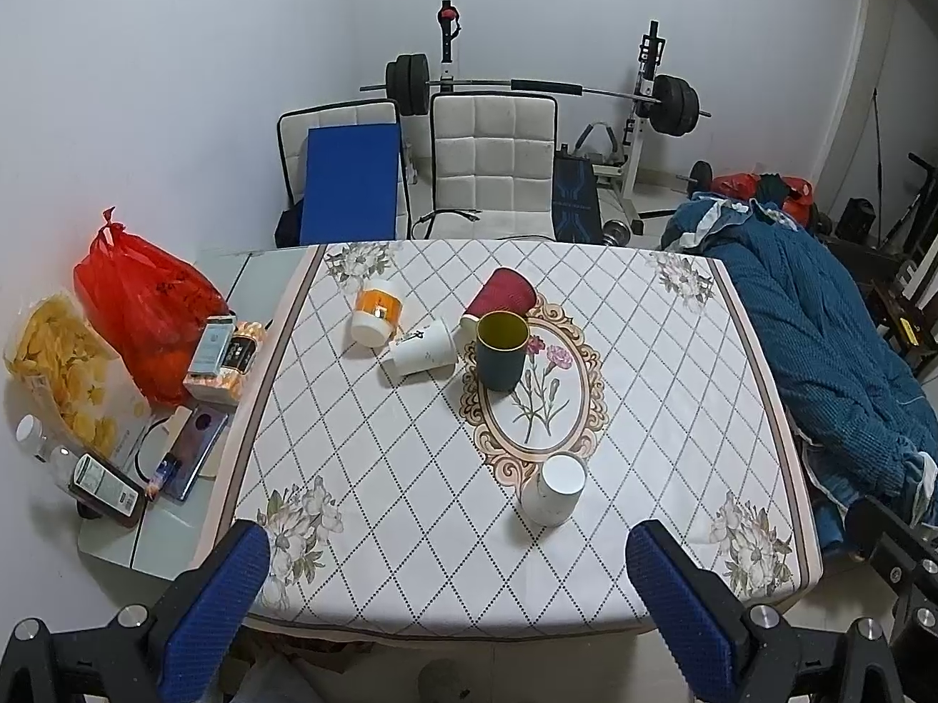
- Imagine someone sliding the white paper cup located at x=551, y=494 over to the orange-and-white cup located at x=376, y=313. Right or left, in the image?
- left
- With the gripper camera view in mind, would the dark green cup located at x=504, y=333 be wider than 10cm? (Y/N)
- N
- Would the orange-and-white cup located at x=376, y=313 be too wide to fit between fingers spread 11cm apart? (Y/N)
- N
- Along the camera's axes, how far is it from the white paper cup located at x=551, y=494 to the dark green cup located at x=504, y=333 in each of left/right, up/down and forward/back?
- 3.7cm to the left, 19.5cm up, 12.5cm forward
